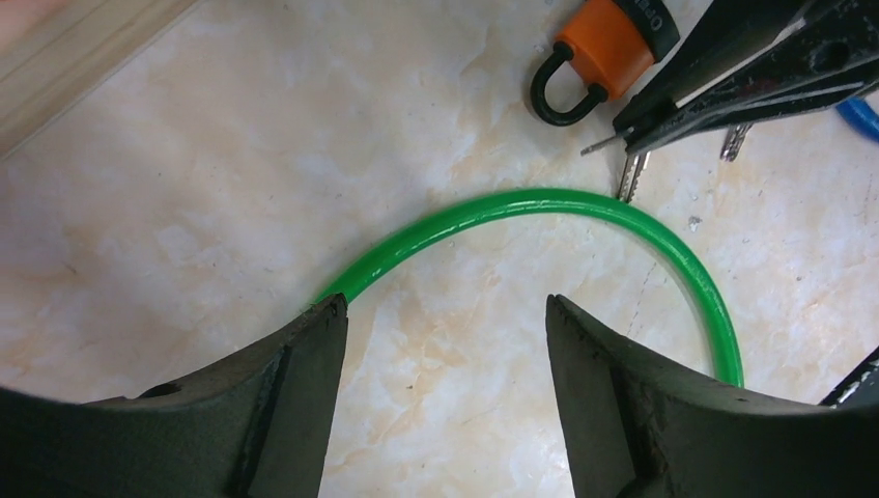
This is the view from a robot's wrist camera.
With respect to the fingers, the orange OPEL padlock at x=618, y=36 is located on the right.
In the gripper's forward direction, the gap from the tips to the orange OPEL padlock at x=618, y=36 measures 12.1 cm.
